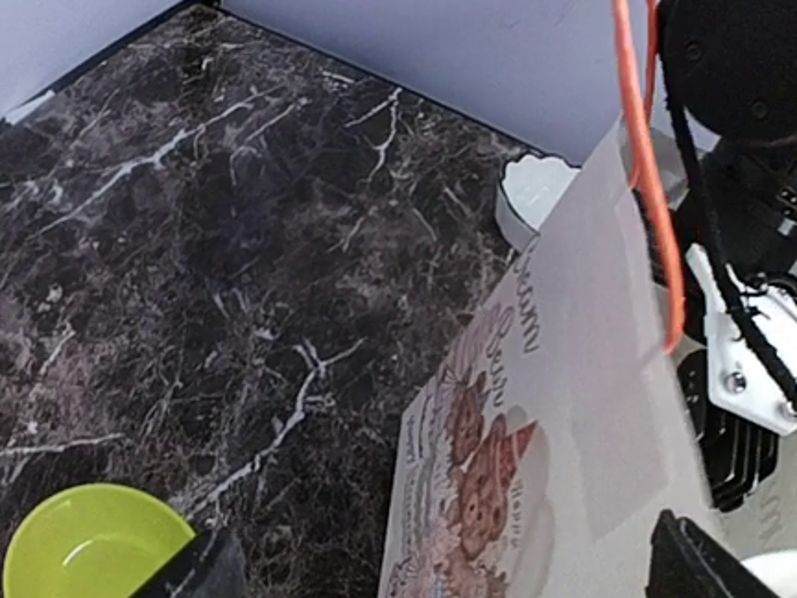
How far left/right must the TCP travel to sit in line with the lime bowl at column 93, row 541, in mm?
195 millimetres to the left

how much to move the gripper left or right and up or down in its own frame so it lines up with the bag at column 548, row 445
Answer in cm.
3.9 centimetres to the right, 7.3 centimetres down

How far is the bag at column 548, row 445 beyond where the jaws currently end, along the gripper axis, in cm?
10.3 centimetres

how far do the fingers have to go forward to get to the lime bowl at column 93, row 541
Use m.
0.131 metres

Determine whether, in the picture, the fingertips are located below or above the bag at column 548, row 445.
below

